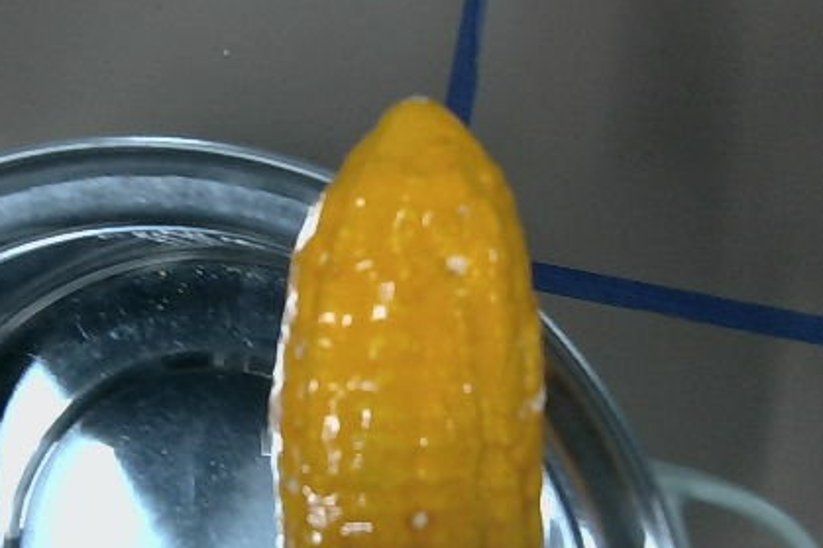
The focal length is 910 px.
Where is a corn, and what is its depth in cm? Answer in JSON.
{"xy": [405, 405], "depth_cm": 12.6}
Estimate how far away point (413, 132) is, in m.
0.14
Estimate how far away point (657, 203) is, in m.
0.32
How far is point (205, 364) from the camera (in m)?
0.29
